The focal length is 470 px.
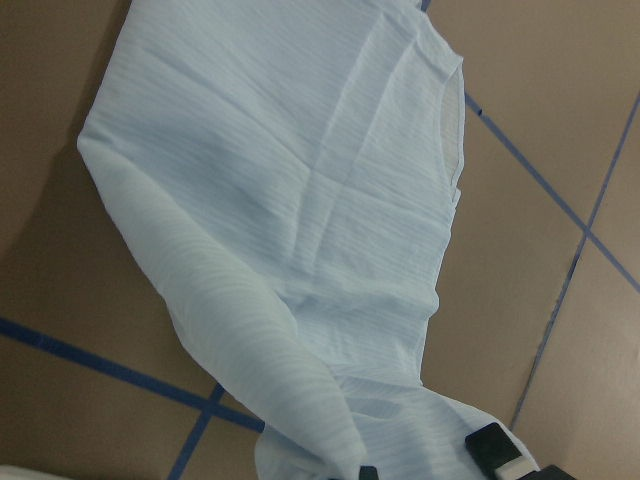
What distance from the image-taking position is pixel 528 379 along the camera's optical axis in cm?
60.5

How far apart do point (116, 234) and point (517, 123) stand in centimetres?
46.6

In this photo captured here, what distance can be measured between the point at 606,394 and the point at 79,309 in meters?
0.741

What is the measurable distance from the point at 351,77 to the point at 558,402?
20.68 inches

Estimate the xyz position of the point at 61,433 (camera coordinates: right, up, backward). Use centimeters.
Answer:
(-18.2, -13.4, -32.5)

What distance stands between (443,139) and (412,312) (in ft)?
0.616

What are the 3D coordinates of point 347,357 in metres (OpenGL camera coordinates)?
(0.025, -0.104, -0.423)

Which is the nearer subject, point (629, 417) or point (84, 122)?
point (84, 122)

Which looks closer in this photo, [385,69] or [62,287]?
[62,287]

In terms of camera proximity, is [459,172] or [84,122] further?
[459,172]

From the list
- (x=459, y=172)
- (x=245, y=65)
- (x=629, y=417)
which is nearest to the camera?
(x=245, y=65)

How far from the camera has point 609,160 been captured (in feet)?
2.197

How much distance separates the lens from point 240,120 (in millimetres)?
363

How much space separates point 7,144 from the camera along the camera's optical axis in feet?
0.997

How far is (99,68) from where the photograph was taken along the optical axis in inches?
12.91

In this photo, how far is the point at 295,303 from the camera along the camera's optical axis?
395 millimetres

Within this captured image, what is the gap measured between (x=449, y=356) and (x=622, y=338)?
378mm

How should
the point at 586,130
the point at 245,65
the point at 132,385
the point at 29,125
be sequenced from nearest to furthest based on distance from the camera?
the point at 29,125, the point at 132,385, the point at 245,65, the point at 586,130

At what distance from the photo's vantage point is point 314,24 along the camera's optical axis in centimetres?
40.8

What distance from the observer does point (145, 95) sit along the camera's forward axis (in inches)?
12.91

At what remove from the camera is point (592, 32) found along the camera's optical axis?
2.061 ft

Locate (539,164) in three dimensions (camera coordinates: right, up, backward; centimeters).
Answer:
(27.6, 9.9, -58.7)

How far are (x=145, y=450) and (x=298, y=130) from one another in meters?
0.286
